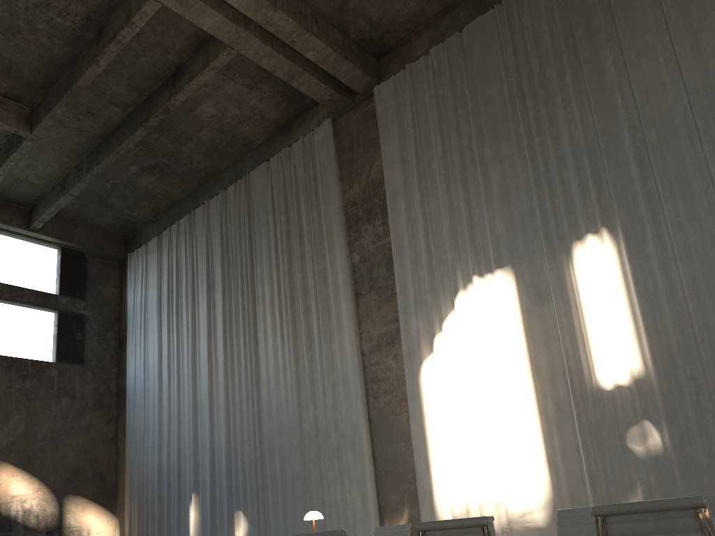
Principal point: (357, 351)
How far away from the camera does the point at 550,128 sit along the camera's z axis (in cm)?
865

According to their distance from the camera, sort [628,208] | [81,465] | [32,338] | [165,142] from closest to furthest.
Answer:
1. [628,208]
2. [165,142]
3. [81,465]
4. [32,338]

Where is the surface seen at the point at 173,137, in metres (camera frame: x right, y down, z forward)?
(-3.92, -4.55, 13.09)

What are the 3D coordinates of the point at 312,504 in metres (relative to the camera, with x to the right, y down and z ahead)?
(-0.78, 2.67, 10.64)

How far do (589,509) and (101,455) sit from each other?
13.7m

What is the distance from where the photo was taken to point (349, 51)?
35.4 feet

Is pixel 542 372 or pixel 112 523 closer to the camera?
pixel 542 372

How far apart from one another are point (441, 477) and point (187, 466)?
6.55 metres

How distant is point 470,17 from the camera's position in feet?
33.3

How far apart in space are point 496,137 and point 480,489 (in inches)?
205

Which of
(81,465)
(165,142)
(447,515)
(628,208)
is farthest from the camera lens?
(81,465)

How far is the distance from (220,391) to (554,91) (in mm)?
8409

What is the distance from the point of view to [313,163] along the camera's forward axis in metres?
12.0

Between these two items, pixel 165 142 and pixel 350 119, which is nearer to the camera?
pixel 350 119

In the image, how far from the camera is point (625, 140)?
7.92 m

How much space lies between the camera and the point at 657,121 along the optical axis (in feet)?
25.2

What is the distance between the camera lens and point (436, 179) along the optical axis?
32.6 feet

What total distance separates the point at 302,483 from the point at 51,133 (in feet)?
28.9

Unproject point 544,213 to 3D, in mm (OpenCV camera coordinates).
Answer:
(2602, -1920, 8550)

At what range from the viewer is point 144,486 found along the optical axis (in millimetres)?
14205

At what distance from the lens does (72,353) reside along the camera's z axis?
15.5 m

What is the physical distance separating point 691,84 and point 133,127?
969cm

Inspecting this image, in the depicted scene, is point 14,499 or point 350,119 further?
point 14,499
